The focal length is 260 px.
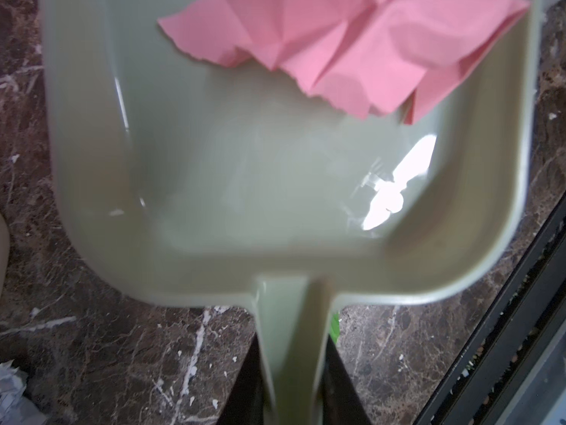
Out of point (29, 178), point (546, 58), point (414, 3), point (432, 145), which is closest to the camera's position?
point (414, 3)

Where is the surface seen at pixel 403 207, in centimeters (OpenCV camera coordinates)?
(3.9, -0.2, 8.2)

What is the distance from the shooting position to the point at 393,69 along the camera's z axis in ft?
0.21

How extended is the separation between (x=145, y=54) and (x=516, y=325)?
0.33 metres

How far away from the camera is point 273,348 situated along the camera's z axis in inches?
2.75

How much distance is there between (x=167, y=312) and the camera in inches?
10.10

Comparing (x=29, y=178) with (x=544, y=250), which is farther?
(x=29, y=178)

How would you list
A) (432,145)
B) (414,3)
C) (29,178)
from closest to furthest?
1. (414,3)
2. (432,145)
3. (29,178)

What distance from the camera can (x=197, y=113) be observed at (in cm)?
8.3

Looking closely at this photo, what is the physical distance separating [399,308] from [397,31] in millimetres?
233

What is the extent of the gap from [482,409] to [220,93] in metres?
0.34

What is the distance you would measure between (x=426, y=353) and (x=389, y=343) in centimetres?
3.5

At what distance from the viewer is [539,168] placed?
0.718 feet

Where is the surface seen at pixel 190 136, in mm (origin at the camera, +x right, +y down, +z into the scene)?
(-30, -23, 83)

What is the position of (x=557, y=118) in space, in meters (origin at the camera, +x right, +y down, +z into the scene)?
(0.244, -0.078, 0.214)

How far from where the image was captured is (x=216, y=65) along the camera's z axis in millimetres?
81

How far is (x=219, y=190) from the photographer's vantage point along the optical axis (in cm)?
8.4

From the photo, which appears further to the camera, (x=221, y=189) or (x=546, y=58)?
(x=546, y=58)

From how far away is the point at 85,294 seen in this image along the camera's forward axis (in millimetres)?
262

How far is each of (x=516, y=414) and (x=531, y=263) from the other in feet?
0.42

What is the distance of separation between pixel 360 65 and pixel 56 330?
349 millimetres

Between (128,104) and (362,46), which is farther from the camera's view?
(128,104)

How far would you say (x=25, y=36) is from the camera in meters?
0.25
